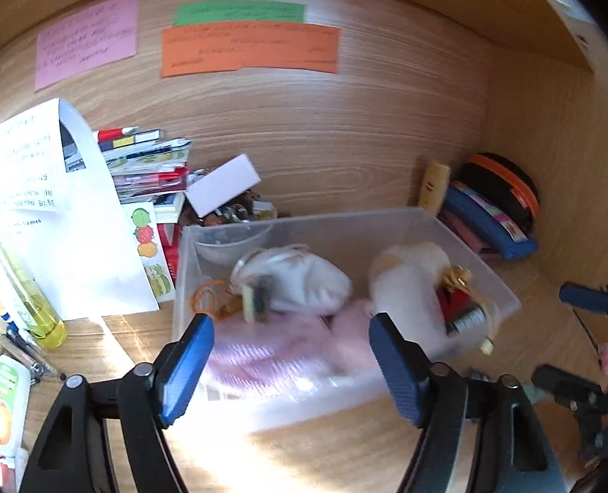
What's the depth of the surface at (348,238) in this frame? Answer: 271 millimeters
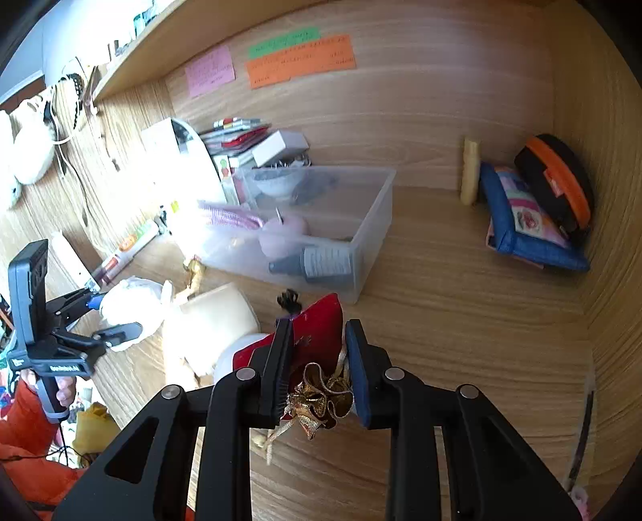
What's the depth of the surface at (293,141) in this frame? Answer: 380 millimeters
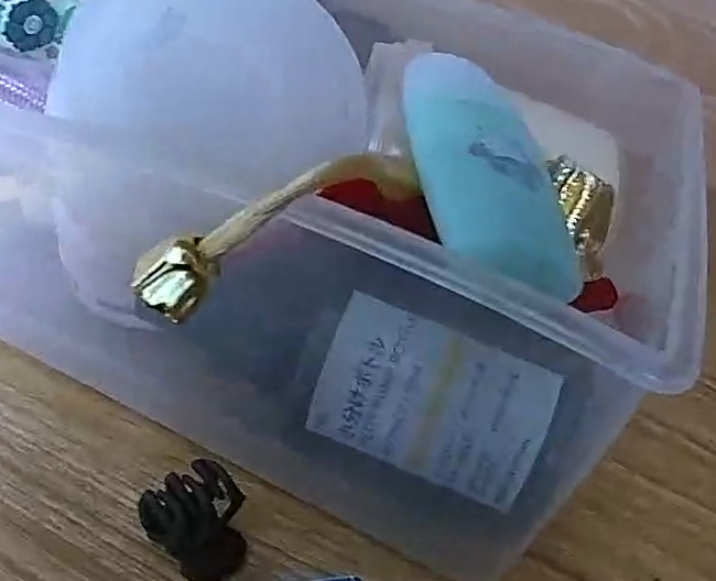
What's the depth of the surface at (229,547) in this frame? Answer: 125 millimeters
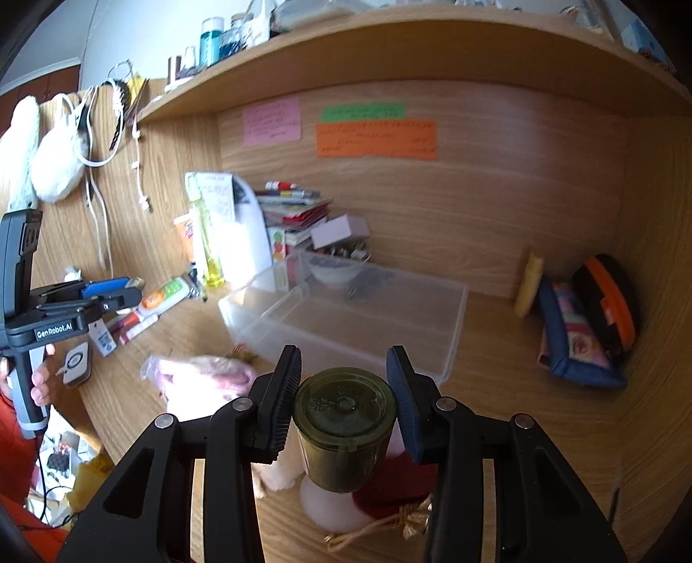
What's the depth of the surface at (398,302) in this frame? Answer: 369 millimeters
